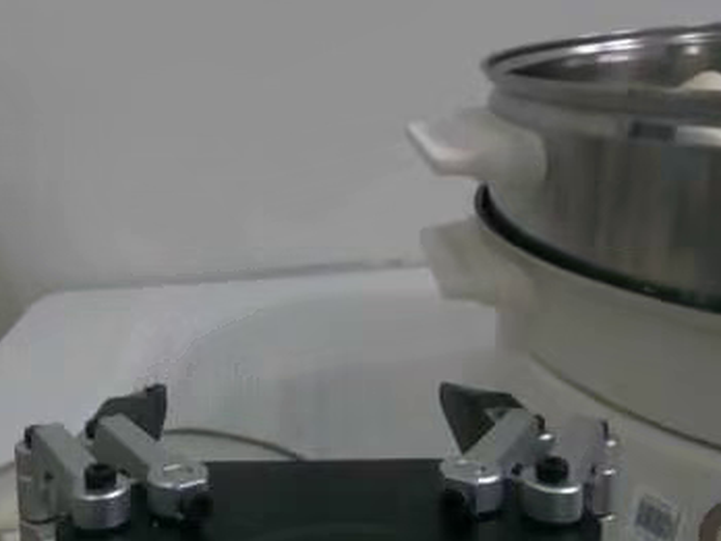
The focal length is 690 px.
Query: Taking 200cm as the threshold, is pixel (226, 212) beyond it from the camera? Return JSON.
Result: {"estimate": false}
